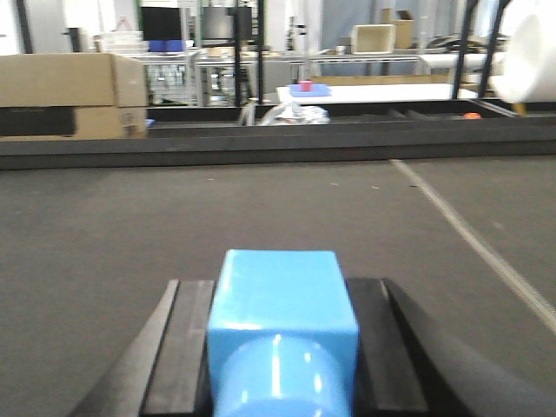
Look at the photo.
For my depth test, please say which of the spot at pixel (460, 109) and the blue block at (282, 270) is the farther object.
spot at pixel (460, 109)
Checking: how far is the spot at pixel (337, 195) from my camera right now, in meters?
0.940
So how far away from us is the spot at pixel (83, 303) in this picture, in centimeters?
60.6
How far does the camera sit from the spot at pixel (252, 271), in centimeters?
10.6
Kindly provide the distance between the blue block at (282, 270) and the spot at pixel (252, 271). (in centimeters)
0.8
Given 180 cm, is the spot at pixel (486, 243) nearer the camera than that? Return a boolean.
True
